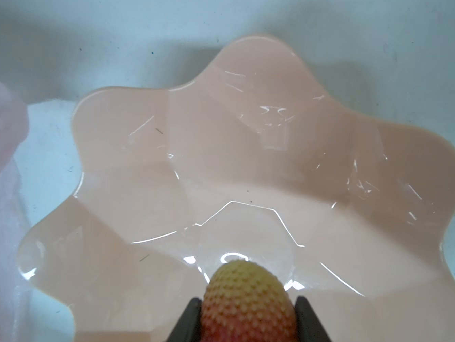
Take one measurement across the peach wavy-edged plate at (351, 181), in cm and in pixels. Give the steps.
True size ≈ 21.7 cm
Opposite edges: (51, 212), (453, 212)
Size in pixels = 453 − 51 = 402 px
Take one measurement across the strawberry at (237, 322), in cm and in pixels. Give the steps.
True size ≈ 3.4 cm
Opposite edges: (201, 322), (296, 322)
Size in pixels = 296 − 201 = 95 px
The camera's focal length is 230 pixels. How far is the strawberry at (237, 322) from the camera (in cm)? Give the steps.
Depth = focal length × true size / size in pixels = 230 × 3.4 / 95 = 8.2 cm
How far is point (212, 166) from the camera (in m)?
0.159
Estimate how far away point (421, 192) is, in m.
0.114
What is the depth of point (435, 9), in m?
0.156
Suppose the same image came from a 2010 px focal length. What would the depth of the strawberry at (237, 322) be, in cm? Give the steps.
Depth = focal length × true size / size in pixels = 2010 × 3.4 / 95 = 71.9 cm
